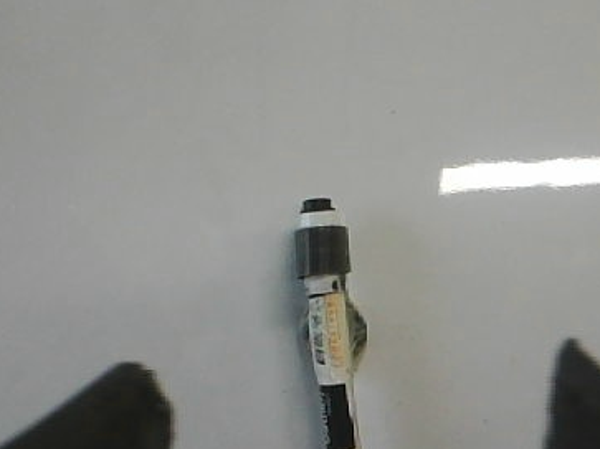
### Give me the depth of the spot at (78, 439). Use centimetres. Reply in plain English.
Roughly 9.4 centimeters from the viewpoint.

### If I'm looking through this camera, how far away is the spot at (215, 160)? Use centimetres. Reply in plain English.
37.7 centimeters from the camera.

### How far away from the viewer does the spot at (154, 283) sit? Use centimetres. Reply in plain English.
It's roughly 38.0 centimeters from the lens.

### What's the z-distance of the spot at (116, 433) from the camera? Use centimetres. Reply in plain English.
It's about 10.1 centimeters away.

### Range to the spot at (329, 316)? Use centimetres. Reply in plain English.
About 34.5 centimeters.

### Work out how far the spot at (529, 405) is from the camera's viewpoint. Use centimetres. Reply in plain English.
36.1 centimeters, roughly.

